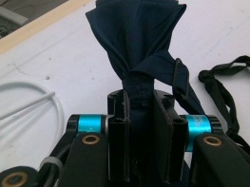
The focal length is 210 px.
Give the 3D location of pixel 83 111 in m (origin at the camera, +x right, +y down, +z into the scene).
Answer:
(-0.045, 0.019, 0.218)

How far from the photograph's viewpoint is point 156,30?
95mm

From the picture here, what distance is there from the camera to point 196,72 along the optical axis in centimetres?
22.9

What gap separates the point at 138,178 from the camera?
0.273 ft

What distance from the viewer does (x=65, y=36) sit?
292 mm

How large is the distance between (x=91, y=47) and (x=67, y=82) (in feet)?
0.202

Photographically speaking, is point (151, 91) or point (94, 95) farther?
point (94, 95)

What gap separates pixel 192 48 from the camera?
9.85 inches

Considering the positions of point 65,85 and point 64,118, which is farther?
point 65,85

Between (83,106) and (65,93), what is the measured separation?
0.100ft

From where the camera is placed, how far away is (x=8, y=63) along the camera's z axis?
0.903 feet

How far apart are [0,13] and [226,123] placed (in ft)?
5.643

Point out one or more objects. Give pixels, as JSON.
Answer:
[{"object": "navy fabric bow tie", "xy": [133, 36]}]

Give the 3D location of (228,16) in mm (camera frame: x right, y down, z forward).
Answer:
(135, -100, 274)

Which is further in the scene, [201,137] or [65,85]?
[65,85]

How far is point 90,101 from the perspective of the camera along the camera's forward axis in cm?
22.5

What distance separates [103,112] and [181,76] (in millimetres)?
138

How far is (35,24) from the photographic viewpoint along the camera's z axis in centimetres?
35.3
